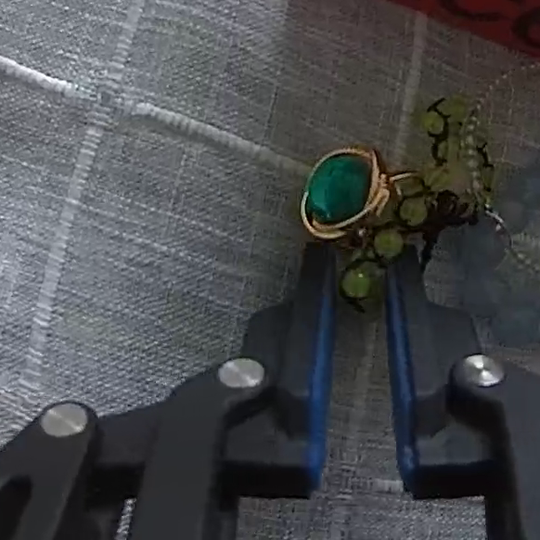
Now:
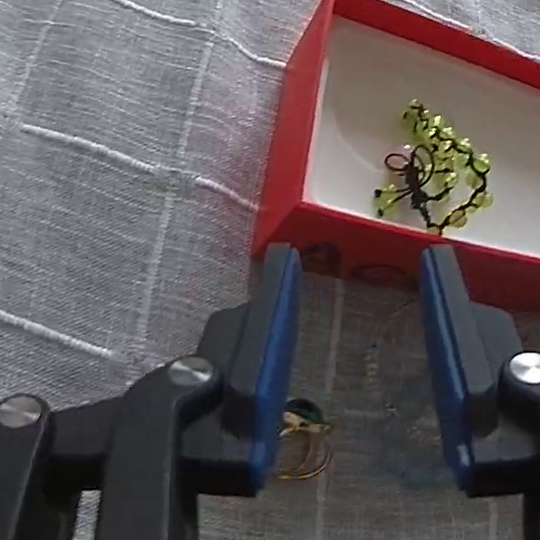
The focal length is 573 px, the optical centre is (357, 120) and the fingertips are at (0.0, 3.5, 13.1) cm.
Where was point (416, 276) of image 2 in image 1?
[529, 16]
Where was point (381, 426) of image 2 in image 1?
[472, 236]
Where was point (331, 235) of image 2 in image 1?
out of view
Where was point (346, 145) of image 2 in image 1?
out of view
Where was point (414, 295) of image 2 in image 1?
[523, 57]
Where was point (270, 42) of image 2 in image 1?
out of view
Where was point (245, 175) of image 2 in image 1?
out of view
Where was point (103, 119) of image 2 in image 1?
out of view
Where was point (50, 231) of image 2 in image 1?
out of view
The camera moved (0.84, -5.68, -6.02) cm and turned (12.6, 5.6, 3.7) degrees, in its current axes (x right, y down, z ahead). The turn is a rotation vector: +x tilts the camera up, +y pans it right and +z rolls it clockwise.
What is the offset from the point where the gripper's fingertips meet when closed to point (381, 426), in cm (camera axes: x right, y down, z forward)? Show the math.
Same point in image 1: (472, 236)
Lens distortion: too large to triangulate
Depth by eye ~ 19.3 cm
Right of the camera ~ 0.9 cm
Down from the camera ~ 11.5 cm
From the fingertips = (right, down, depth) - fingertips = (0.9, 11.5, 19.3) - (0.0, 3.5, 13.1) = (0.9, 8.0, 6.2) cm
Between the fingers? no
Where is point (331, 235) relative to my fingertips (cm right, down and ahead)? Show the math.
Same point in image 1: out of view, so can't triangulate
Depth by eye ~ 17.7 cm
Right of the camera = (x - centre x) * depth / focal length = (331 - 357) * 17.7 / 573 = -0.8 cm
Down from the camera = (y - centre y) * depth / focal length = (235 - 120) * 17.7 / 573 = 3.6 cm
From the fingertips = (right, down, depth) - fingertips = (-0.8, 3.6, 17.7) - (0.0, 3.5, 13.1) = (-0.8, 0.1, 4.6) cm
Between the fingers? no
